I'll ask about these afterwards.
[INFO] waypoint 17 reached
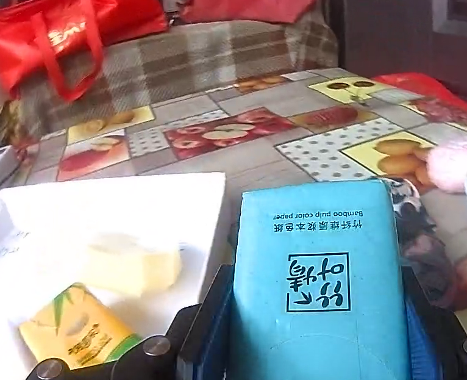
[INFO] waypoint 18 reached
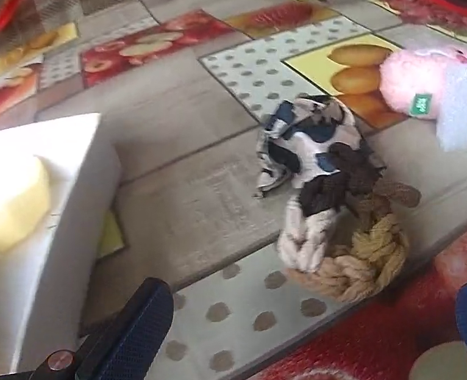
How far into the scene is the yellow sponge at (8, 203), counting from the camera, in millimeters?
182 mm
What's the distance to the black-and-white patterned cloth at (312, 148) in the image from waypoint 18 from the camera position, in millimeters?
166 mm
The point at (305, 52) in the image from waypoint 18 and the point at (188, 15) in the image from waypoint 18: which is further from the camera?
the point at (188, 15) in the image from waypoint 18
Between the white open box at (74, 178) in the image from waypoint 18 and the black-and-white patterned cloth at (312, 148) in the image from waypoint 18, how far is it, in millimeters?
110 mm
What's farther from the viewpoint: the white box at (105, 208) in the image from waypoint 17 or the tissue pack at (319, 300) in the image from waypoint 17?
the white box
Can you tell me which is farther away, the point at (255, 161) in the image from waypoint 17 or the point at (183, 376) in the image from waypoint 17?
the point at (255, 161) in the image from waypoint 17
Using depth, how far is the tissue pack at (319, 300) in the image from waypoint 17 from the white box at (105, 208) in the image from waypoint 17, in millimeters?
264 mm
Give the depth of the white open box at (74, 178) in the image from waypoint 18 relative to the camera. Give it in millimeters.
162 mm
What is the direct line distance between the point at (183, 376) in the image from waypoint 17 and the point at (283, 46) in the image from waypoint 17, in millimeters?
791 mm
